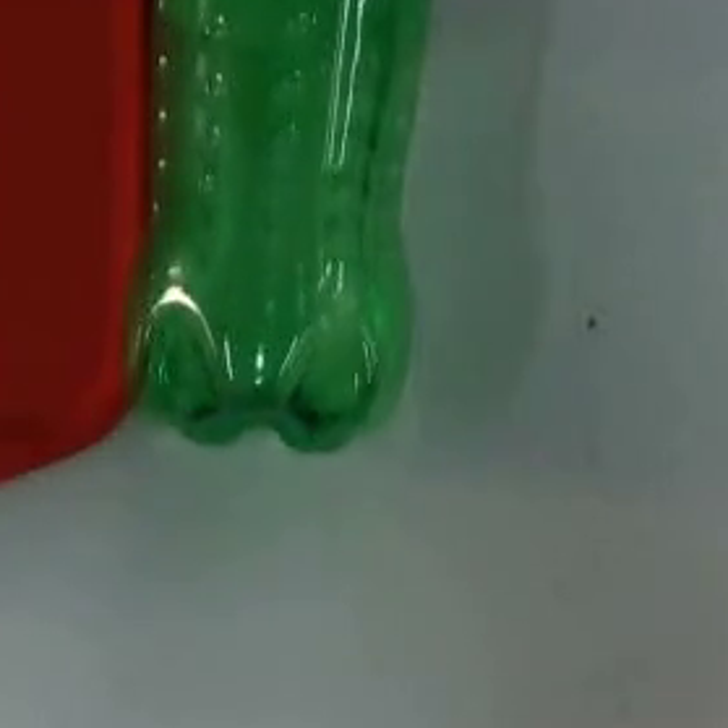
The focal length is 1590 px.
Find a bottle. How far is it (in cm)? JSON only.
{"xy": [290, 27], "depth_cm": 32.6}
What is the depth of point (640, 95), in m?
0.374
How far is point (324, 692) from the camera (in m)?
0.363
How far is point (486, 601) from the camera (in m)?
0.362
